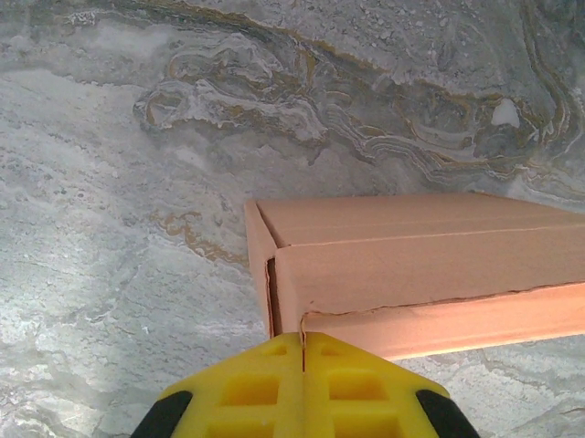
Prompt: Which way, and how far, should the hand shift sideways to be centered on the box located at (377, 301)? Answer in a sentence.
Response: The side offset from the fingertips to the box works out to 19 millimeters right.

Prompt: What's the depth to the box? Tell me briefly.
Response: Measured from the camera, the box is 92 millimeters away.

